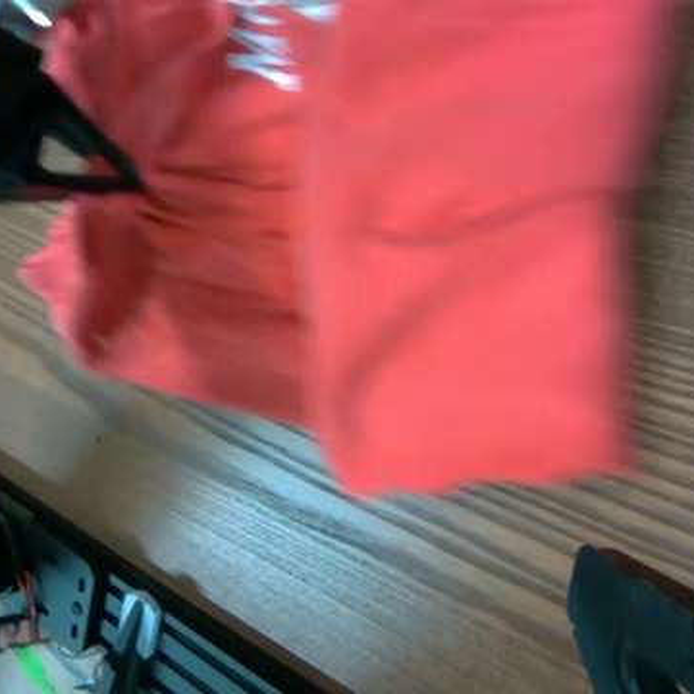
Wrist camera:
### I want to know how far the red fabric at (355, 278) is from the camera. Report lengths in cm. Answer in JSON.
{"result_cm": 30.3}

### Left or right: where is the red fabric at (355, 278) relative to the jaws? Answer in JSON.
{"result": "right"}

